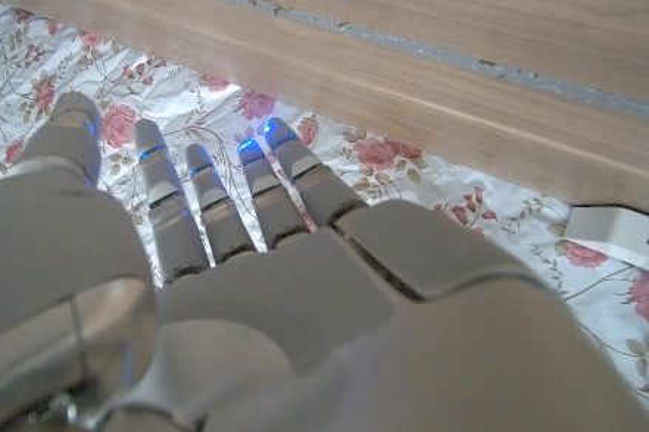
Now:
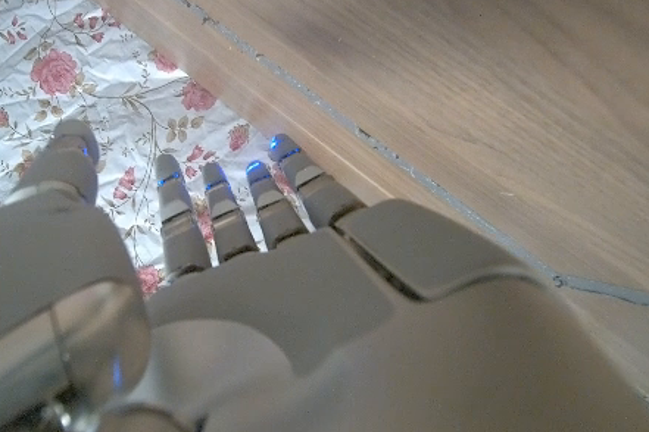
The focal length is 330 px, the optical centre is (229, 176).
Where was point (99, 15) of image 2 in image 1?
[144, 61]
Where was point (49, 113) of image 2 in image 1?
[121, 165]
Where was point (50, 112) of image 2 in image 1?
[122, 163]
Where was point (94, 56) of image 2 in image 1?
[149, 99]
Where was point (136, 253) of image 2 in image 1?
hidden
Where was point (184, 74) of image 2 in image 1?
[237, 87]
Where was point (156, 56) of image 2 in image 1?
[207, 80]
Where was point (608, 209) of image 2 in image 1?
out of view
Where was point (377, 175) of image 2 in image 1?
[496, 112]
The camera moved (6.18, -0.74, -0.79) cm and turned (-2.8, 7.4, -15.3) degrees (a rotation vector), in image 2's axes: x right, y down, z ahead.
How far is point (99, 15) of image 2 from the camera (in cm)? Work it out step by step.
Same point in image 1: (144, 61)
Lens distortion: small, but non-square pixels can throw off triangulation
Depth: about 60.7 cm
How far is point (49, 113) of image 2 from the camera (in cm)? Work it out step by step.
Same point in image 1: (121, 165)
Lens distortion: small
Without the rotation = (121, 165) rotated by (2.8, -7.4, 15.3) degrees = (81, 112)
Disparity in x = 81 - 49 = 32 px
Pixels from centre = 81 - 229 = -148 px
Depth = (focal length * move right - pixels from centre * move ahead) / disparity = (330 * 6.18 - (-148) * (-0.79)) / 32 = (2039.4 - 116.92) / 32 = 1922.48 / 32 = 60.1 cm
